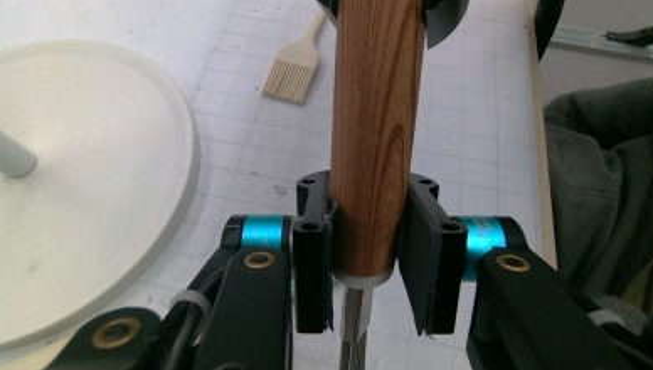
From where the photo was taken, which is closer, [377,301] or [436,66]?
[377,301]

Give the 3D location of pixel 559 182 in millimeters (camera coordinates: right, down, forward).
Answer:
(203, -2, 315)

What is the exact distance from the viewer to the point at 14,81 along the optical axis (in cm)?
25.0

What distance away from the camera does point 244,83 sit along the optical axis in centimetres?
26.6

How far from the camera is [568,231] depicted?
0.31 meters

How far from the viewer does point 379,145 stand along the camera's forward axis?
2.94 inches

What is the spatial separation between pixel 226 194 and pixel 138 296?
7.4cm

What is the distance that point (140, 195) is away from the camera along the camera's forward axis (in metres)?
0.21

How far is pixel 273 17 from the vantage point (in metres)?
0.30

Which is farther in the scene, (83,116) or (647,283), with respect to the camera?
(647,283)

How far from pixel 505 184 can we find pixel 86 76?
0.29 m

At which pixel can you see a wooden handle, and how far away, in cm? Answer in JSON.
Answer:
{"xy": [376, 125], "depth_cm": 7.5}

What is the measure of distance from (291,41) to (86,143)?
0.16 m

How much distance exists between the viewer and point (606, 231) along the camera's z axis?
306 millimetres

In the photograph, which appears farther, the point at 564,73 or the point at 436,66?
the point at 564,73

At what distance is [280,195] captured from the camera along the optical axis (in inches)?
8.97

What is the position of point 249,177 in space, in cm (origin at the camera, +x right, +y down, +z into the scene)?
(-4.9, -0.5, 23.3)

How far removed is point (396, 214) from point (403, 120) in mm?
20
